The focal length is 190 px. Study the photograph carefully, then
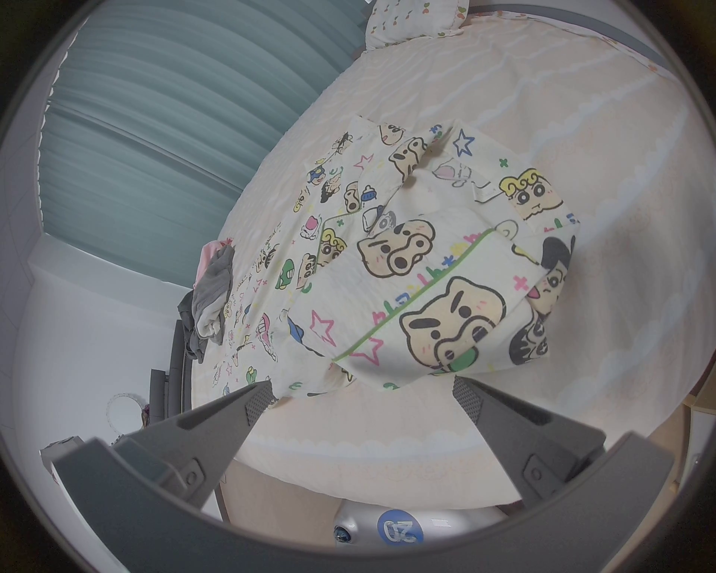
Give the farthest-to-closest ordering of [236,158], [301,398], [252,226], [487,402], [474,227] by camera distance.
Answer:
[236,158] → [252,226] → [301,398] → [474,227] → [487,402]

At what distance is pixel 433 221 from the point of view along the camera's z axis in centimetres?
11.9

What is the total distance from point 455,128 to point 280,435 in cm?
38.4

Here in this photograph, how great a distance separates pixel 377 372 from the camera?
0.374 ft

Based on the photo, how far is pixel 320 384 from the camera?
161 mm

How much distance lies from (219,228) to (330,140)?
5.870 feet

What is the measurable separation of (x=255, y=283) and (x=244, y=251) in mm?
244

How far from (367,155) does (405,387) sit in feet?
0.827

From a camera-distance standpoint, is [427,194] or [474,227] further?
[427,194]

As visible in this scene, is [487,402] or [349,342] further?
[349,342]

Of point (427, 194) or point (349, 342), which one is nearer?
point (349, 342)

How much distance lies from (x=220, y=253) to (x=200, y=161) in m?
1.136

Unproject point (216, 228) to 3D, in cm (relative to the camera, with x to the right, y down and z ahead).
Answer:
(-136.6, -55.6, 156.7)

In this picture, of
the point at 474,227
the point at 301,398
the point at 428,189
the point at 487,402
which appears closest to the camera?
the point at 487,402

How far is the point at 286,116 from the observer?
1.022m

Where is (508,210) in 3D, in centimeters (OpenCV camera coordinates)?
(10.4, -5.3, 10.8)

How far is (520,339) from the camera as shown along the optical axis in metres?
0.082

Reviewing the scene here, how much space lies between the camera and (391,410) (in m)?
0.127

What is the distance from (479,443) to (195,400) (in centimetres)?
103.6

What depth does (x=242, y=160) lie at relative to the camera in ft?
3.870

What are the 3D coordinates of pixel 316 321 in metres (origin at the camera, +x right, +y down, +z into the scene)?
(-0.029, 0.024, 0.133)

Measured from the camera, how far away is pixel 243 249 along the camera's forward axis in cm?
54.9

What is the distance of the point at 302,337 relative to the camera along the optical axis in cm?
14.7
